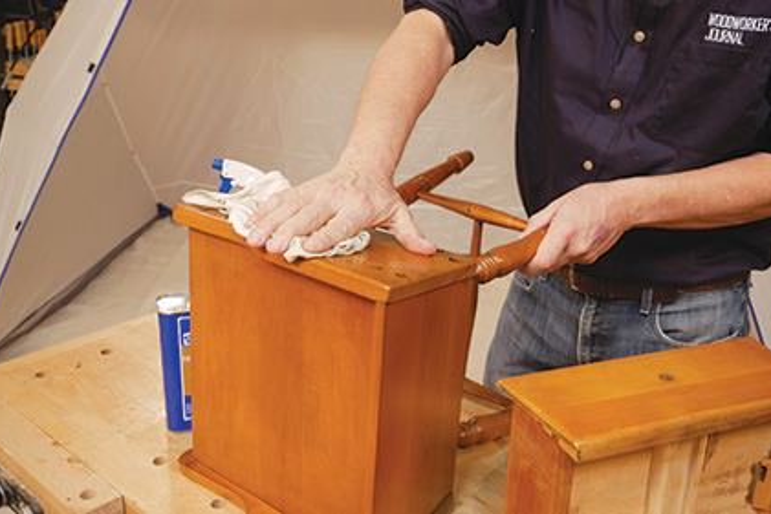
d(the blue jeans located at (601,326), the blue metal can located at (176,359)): 0.6 m
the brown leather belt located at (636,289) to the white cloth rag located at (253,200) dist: 0.6 m
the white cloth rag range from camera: 1.2 m
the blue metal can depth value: 1.4 m
